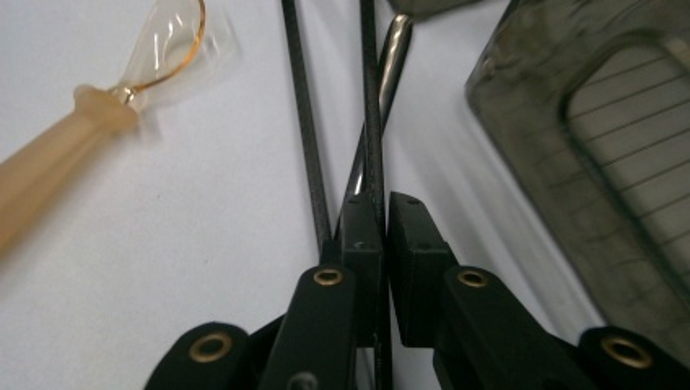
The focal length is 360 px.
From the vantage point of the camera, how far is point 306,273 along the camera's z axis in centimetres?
6.9

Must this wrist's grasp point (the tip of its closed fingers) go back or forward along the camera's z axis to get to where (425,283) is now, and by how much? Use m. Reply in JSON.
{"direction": "back", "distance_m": 0.039}

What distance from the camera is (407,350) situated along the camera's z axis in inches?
3.41

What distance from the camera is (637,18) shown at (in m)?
0.069

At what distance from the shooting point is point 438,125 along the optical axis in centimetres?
13.2

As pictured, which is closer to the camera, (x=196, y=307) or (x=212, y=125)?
(x=196, y=307)

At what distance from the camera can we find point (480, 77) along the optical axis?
12.1 cm

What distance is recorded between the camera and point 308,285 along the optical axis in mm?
66

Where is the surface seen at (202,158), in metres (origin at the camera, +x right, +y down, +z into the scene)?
(-0.050, -0.013, 0.124)

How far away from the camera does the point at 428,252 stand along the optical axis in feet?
0.235

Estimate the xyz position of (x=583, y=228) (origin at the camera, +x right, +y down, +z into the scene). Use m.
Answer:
(0.068, 0.010, 0.101)

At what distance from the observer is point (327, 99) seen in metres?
0.134

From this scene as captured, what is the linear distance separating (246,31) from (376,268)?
0.120 metres

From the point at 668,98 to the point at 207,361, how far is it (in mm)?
179

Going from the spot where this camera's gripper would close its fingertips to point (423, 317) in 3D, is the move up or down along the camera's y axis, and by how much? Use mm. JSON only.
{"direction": "down", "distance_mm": 19}

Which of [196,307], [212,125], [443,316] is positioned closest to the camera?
[443,316]

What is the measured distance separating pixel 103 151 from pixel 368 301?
0.368ft

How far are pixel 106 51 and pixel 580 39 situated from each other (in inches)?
6.44

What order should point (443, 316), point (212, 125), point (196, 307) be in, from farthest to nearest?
point (212, 125), point (196, 307), point (443, 316)

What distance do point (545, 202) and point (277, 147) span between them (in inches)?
3.58

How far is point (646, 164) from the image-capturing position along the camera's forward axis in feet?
0.409

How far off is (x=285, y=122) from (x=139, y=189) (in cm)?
5.5

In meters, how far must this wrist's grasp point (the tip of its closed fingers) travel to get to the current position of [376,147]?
0.027

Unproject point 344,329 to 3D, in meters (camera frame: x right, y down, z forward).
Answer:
(0.000, 0.021, 0.055)

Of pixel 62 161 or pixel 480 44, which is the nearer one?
pixel 62 161

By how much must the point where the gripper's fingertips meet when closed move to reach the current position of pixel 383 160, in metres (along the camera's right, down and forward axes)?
(0.005, -0.019, 0.014)
